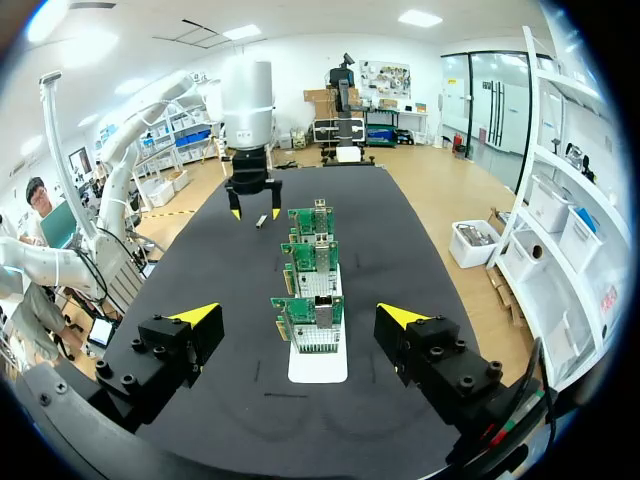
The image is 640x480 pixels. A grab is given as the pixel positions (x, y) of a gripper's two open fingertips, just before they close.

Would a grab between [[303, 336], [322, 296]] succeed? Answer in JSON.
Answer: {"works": true}

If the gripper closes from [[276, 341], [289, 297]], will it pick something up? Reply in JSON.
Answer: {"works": true}

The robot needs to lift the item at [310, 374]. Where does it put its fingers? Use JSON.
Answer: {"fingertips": [[266, 321], [352, 304]]}

